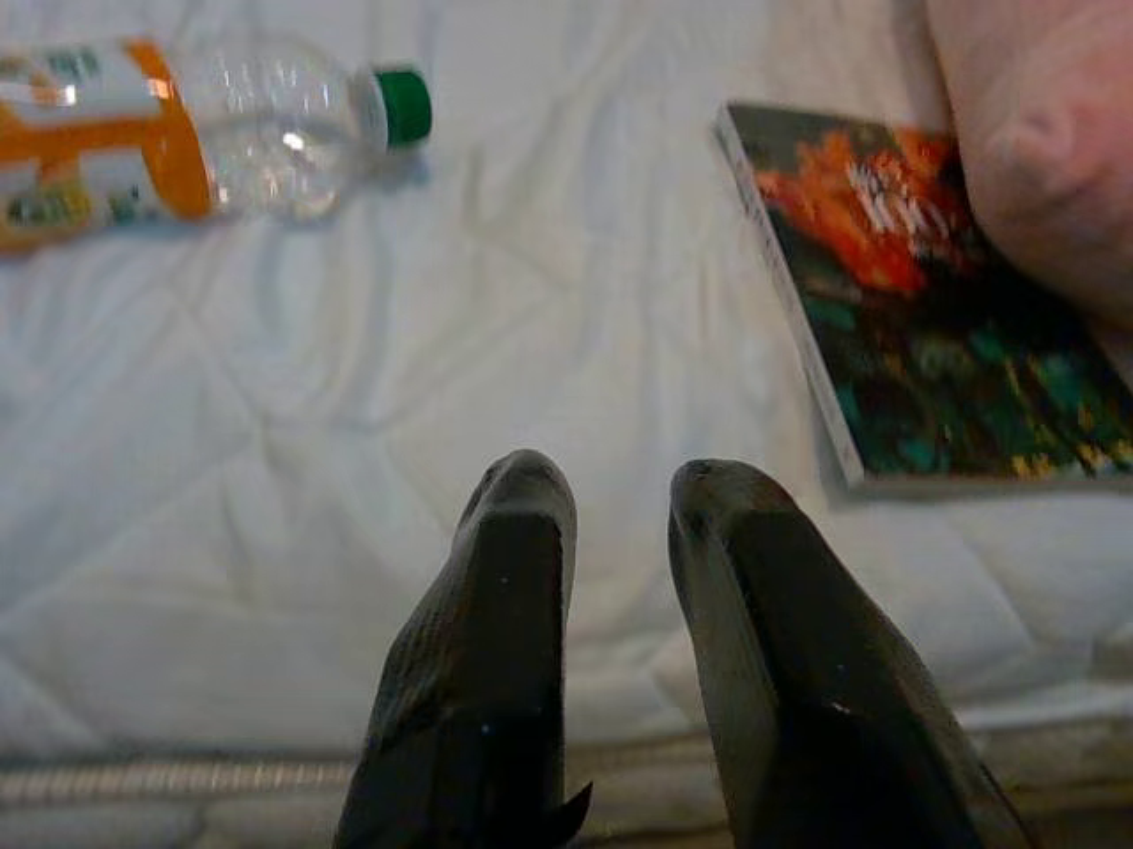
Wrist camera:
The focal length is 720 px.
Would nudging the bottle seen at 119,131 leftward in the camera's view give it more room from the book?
Yes
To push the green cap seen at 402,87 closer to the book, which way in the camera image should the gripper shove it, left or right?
Right
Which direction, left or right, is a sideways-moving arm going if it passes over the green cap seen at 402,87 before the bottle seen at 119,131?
Left
